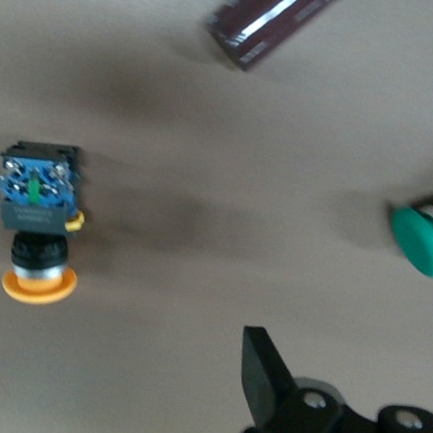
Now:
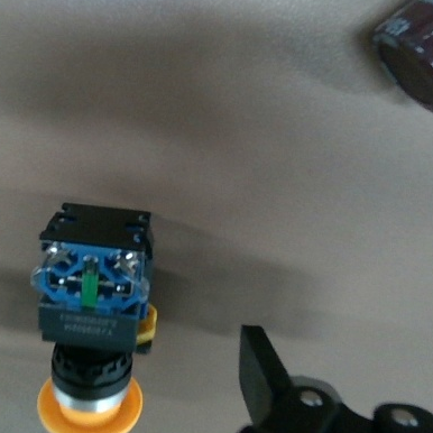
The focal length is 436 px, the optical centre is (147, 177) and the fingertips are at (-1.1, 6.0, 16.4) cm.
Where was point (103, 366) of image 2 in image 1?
[45, 246]
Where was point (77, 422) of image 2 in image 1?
[29, 288]
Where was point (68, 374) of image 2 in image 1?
[22, 252]
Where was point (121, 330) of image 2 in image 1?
[55, 219]
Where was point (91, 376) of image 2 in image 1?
[36, 252]
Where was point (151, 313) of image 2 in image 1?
[79, 215]
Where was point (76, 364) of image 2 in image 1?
[27, 245]
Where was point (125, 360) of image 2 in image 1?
[61, 245]
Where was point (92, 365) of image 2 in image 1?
[37, 245]
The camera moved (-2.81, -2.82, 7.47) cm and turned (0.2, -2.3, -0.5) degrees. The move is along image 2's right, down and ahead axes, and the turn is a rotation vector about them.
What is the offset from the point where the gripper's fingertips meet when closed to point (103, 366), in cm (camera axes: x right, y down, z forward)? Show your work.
In image 1: (45, 246)
Lens distortion: small
Without the rotation = (45, 246) rotated by (-0.2, 2.3, 0.5) degrees = (63, 246)
Disparity in y = 246 − 366 = -120 px
Pixels from centre = 246 − 177 = 69 px
Depth = (focal length × move down − pixels from centre × move ahead) ÷ disparity = (436 × (-2.82) − 69 × 7.47) ÷ (-120) = (-1229.52 − 515.43) ÷ (-120) = -1744.95 ÷ (-120) = 14.5 cm
Right of the camera = (x − centre x) × depth ÷ focal length = (103 − 147) × 14.5 ÷ 436 = -1.5 cm
Down from the camera = (y − centre y) × depth ÷ focal length = (366 − 177) × 14.5 ÷ 436 = 6.3 cm
From the fingertips = (right, down, depth) − fingertips = (-1.5, 6.3, 14.5) − (-1.1, 6.0, 16.4) = (-0.4, 0.3, -1.9) cm
Between the fingers? yes
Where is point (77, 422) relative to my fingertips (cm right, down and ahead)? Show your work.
In image 1: (29, 288)
Lens distortion: small
Without the rotation = (29, 288) rotated by (-0.2, 2.3, 0.5) degrees = (47, 288)
Disparity in y = 288 − 422 = -134 px
Pixels from centre = 288 − 177 = 111 px
Depth = (focal length × move down − pixels from centre × move ahead) ÷ disparity = (436 × (-2.82) − 111 × 7.47) ÷ (-134) = (-1229.52 − 829.17) ÷ (-134) = -2058.69 ÷ (-134) = 15.4 cm
Right of the camera = (x − centre x) × depth ÷ focal length = (77 − 147) × 15.4 ÷ 436 = -2.5 cm
Down from the camera = (y − centre y) × depth ÷ focal length = (422 − 177) × 15.4 ÷ 436 = 8.7 cm
From the fingertips = (right, down, depth) − fingertips = (-2.5, 8.7, 15.4) − (-1.1, 6.0, 16.4) = (-1.4, 2.7, -1.0) cm
Between the fingers? no
